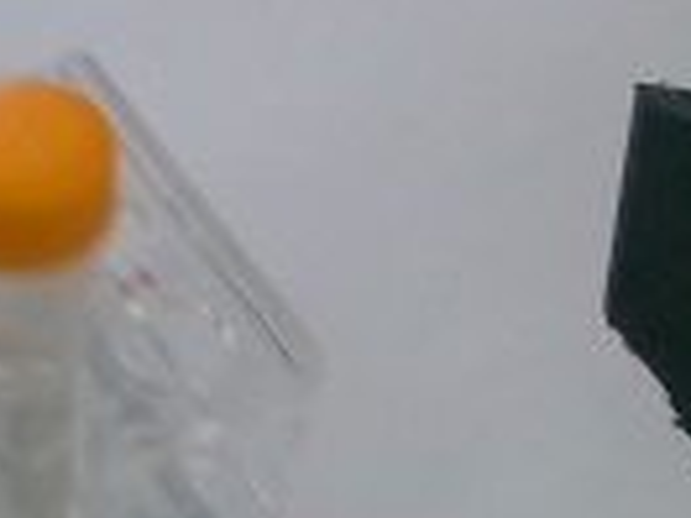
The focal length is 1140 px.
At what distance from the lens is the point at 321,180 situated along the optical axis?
0.295m

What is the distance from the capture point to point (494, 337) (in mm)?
271

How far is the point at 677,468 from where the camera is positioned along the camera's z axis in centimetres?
25.7

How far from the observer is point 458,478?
24.5cm

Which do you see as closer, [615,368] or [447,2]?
[615,368]

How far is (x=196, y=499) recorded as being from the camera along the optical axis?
20.8cm

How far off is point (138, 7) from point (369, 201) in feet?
0.314

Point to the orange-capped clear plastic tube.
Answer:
(18, 306)

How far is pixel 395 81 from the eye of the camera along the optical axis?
0.325 meters

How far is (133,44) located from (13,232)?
210mm

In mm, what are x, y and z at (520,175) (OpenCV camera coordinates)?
(44, -23, 308)

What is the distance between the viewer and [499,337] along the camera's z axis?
27.2 centimetres

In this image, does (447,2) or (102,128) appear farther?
(447,2)

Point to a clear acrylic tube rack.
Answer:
(191,384)

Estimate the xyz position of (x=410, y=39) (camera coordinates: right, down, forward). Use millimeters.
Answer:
(18, -65, 338)

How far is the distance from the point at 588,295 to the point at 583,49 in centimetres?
9.6

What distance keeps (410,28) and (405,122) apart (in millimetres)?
42

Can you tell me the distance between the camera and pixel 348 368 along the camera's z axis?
258mm
